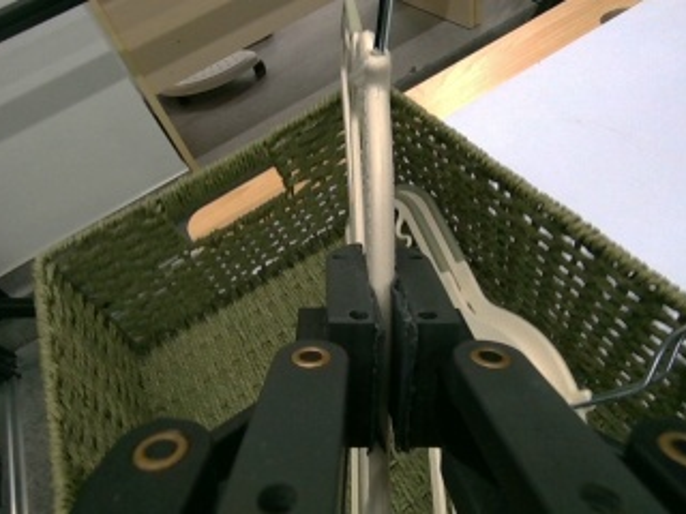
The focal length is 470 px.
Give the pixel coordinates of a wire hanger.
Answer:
(665, 360)

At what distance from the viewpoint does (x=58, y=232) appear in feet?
4.460

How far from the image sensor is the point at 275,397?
0.064m

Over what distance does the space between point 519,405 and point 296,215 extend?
31.5 cm

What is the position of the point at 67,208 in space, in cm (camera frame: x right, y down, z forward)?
(-80.8, -14.1, 132.8)

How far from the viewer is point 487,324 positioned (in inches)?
9.83

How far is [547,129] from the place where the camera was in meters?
0.426

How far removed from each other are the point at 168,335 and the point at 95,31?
3.499 ft

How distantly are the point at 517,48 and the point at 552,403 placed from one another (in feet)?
1.899

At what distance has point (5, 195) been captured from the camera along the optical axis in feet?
3.999

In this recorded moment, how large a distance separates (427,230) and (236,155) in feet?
0.452

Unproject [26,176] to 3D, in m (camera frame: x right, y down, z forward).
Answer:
(-0.855, -0.217, 1.218)

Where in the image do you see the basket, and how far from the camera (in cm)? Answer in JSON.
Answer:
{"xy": [539, 245], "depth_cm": 24.4}

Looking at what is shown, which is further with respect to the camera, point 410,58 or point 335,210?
point 410,58

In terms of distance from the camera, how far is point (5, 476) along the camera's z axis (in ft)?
3.341

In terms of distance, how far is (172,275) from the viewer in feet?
1.116

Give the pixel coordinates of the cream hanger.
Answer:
(369, 129)

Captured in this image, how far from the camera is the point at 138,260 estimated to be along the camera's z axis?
31.9cm

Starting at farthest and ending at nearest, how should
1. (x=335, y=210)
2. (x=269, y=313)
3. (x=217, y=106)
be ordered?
(x=217, y=106) > (x=335, y=210) > (x=269, y=313)

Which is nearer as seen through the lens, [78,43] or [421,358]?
[421,358]
